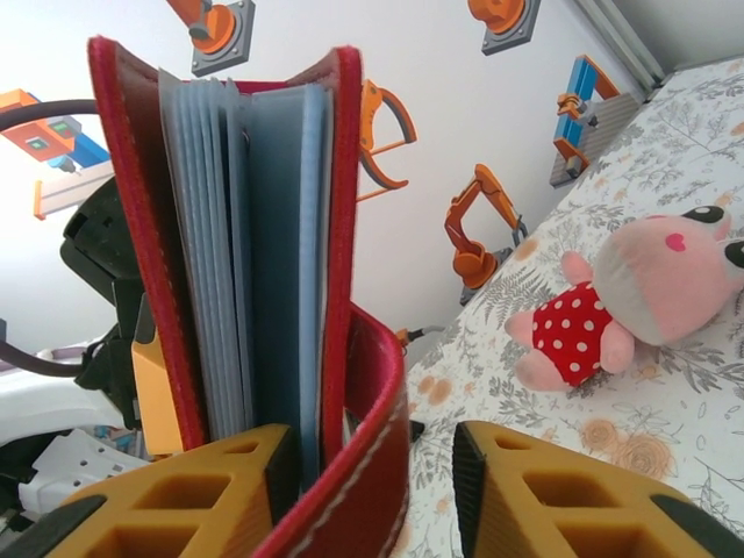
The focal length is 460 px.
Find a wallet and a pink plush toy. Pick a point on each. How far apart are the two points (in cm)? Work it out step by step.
Wallet: at (350, 514), depth ≈ 6.7 cm
Pink plush toy: at (665, 273), depth ≈ 34.0 cm
Difference in the image plane ≈ 22.5 cm
Depth difference = 34.0 - 6.7 = 27.3 cm
Straight-line distance = sqrt(difference in the image plane^2 + depth difference^2) = sqrt(22.5^2 + 27.3^2) = 35.4 cm
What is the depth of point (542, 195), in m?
0.76
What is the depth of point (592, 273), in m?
0.43
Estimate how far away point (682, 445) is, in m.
0.32
